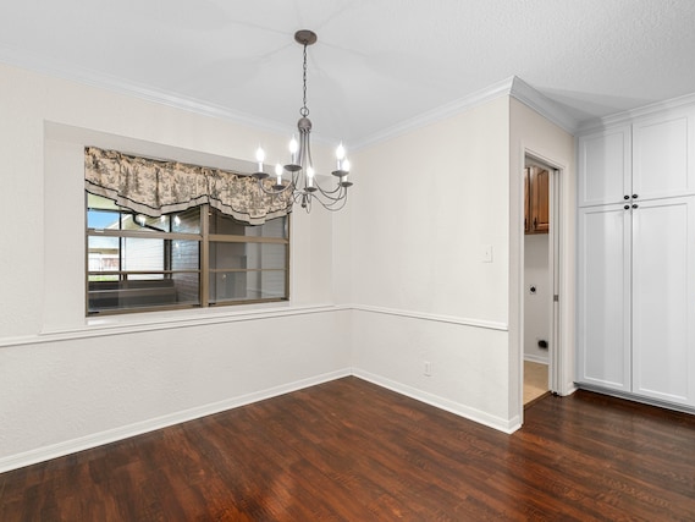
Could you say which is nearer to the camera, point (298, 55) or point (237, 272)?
point (298, 55)

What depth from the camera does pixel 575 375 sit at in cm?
361

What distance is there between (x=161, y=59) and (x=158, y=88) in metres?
0.45

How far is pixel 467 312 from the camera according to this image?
3.09 m

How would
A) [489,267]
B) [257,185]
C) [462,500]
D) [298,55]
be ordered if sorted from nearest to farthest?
[462,500], [298,55], [489,267], [257,185]

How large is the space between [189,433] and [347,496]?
147cm

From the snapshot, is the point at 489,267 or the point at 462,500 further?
the point at 489,267

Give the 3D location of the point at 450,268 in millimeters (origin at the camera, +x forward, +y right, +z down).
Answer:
(3235, 922, 67)

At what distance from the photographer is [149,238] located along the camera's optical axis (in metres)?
3.40

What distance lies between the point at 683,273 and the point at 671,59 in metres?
1.71

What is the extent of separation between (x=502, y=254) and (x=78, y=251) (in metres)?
3.29

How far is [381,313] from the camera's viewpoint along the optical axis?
3.93 meters

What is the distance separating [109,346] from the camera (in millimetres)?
2801

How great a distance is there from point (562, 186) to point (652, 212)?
29.9 inches

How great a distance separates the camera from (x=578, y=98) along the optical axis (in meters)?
2.98

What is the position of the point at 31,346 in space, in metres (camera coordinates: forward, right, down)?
(2.51, -2.11, 0.57)

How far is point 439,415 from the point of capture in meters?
3.13

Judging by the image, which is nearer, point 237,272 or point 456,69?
point 456,69

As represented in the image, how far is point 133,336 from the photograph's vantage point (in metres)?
2.90

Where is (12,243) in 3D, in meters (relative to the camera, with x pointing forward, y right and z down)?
(2.45, -2.17, -0.11)

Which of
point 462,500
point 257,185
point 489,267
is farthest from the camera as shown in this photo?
point 257,185

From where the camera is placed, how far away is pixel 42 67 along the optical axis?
8.25ft

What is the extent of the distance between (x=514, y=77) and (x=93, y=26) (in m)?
2.76
